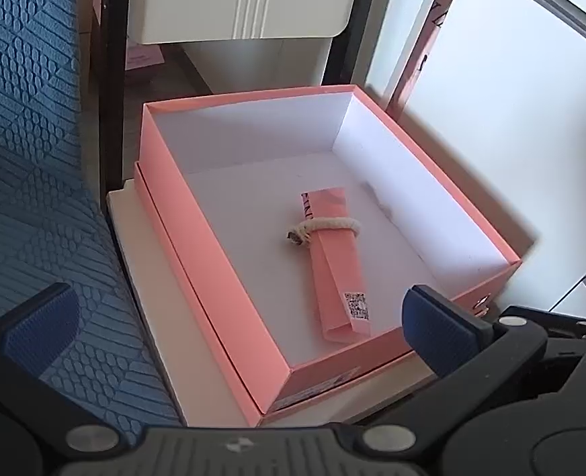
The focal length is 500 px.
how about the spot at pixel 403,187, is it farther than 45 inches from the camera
No.
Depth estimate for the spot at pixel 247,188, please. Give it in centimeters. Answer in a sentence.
Measured from the camera, the spot at pixel 247,188 is 57.9 centimeters away.
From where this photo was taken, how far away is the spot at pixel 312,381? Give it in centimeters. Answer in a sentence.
From the viewpoint of this photo, the spot at pixel 312,381 is 36.6 centimeters away.
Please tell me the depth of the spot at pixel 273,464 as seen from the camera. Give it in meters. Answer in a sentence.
The z-distance from the camera to the spot at pixel 273,464 is 0.059 meters.
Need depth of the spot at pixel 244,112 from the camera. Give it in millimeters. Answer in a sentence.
From the viewpoint of this photo, the spot at pixel 244,112 is 548 millimeters away.
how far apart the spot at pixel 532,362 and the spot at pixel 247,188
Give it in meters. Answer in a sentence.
The distance of the spot at pixel 532,362 from the spot at pixel 247,188 is about 0.509 meters.
